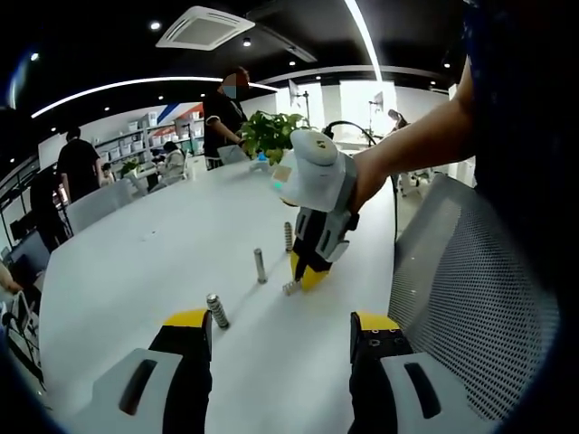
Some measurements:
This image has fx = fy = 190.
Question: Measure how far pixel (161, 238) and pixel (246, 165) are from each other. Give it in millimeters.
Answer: 964

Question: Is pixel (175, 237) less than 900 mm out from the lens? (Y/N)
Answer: Y.

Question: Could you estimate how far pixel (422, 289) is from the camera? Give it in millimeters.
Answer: 209

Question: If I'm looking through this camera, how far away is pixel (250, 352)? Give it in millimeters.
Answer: 184

